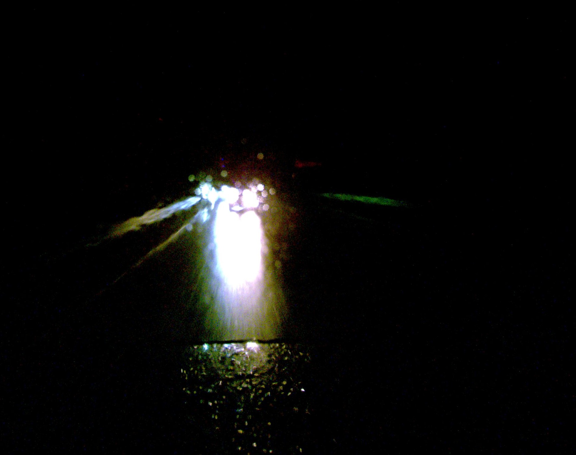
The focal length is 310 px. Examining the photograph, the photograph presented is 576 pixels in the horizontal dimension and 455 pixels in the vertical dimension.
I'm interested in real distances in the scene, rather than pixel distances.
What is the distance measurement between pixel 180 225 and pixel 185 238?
2920 mm

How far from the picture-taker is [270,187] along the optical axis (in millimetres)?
73927

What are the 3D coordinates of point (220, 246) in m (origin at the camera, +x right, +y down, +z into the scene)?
(-1.83, 0.54, 8.28)

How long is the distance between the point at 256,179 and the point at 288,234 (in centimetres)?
1058

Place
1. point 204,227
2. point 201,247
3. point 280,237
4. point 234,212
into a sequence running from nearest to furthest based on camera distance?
point 201,247 < point 280,237 < point 204,227 < point 234,212

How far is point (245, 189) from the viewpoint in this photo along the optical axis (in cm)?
2192

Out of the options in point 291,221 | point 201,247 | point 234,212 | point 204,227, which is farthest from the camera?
point 234,212

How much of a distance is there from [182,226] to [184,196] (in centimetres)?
3017

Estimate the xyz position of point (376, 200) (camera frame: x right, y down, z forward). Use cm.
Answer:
(425, -134, 1568)

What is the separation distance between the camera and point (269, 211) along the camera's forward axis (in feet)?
60.4

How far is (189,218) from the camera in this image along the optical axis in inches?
582

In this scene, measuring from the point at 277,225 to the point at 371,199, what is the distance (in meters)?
6.09

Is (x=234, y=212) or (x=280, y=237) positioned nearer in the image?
(x=280, y=237)

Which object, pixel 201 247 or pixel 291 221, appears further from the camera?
pixel 291 221

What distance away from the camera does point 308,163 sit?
7353 cm

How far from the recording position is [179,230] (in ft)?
36.2

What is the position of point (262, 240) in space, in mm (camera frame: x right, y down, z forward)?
(-757, 388, 9328)

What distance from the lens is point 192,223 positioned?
1329cm

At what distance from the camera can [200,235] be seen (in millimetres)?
10135

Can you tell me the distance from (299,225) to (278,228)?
3.17ft

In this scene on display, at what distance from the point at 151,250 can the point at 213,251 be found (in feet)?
5.21

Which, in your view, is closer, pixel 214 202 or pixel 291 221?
pixel 291 221

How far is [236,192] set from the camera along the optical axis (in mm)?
19060
